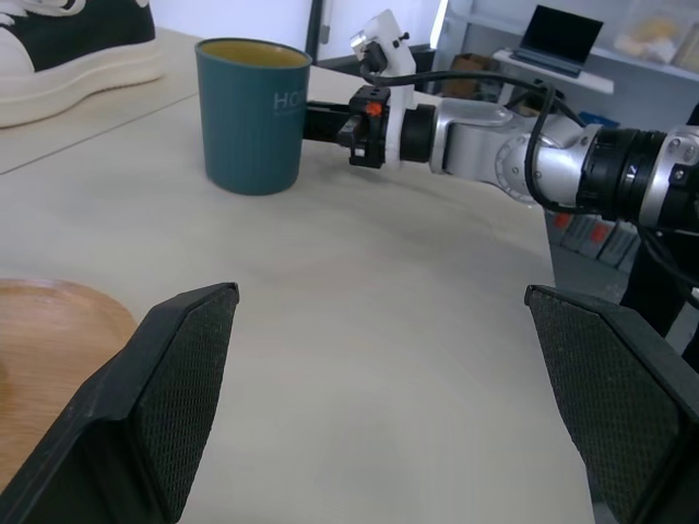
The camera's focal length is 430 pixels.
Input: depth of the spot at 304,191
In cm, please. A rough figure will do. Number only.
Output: 35
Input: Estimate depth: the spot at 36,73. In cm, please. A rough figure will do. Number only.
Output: 35
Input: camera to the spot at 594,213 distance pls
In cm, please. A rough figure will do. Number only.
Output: 31
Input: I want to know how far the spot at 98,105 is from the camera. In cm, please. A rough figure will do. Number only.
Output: 42
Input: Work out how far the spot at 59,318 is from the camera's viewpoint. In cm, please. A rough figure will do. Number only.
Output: 20
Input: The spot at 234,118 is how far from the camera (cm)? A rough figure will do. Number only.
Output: 29
